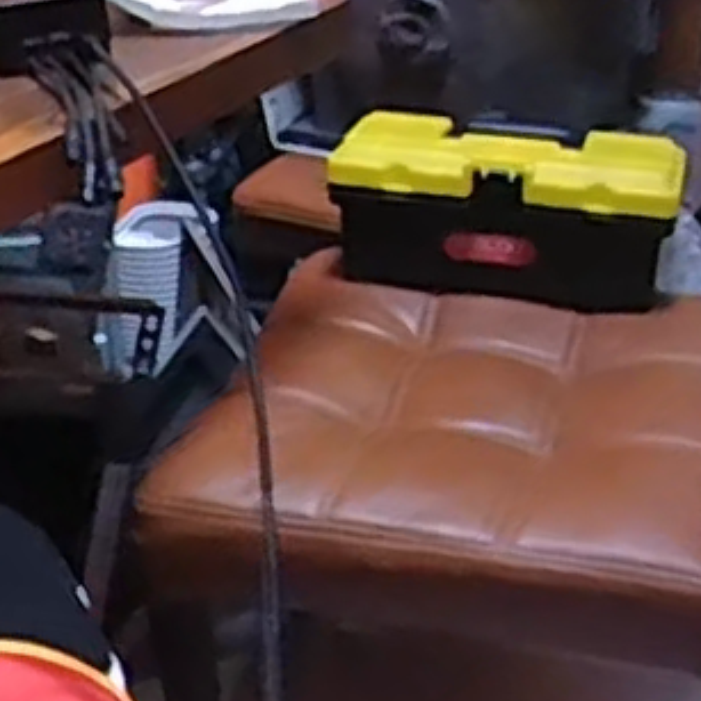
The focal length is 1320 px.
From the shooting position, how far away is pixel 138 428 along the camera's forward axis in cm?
140.5

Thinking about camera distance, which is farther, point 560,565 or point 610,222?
point 610,222

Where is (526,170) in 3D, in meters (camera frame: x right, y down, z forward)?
(0.143, -0.147, 1.072)

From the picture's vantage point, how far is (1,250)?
134.4cm

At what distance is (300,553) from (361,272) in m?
0.337

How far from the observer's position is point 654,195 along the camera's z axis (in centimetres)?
102.8

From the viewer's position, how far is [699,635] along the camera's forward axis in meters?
0.855

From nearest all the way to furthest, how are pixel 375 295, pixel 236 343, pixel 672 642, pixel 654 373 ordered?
pixel 672 642, pixel 654 373, pixel 375 295, pixel 236 343

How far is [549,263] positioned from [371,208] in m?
0.157

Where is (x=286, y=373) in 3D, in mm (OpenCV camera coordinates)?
(-51, 18, 1060)

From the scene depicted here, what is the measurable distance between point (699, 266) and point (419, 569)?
17.26 inches

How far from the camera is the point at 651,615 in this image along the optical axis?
2.825ft

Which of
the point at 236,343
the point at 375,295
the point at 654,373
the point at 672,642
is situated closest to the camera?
the point at 672,642

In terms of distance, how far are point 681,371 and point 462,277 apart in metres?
0.208

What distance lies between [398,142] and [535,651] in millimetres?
455

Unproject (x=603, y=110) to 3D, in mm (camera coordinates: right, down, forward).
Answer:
(261, -247, 1353)

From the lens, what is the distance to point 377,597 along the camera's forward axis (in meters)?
0.910

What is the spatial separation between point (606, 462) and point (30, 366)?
579 mm

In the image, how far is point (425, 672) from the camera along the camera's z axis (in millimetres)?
917

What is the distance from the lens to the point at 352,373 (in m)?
1.030

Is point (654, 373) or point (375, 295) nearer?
point (654, 373)

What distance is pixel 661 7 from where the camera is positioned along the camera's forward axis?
52.41 inches

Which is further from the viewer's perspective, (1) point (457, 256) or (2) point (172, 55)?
(1) point (457, 256)
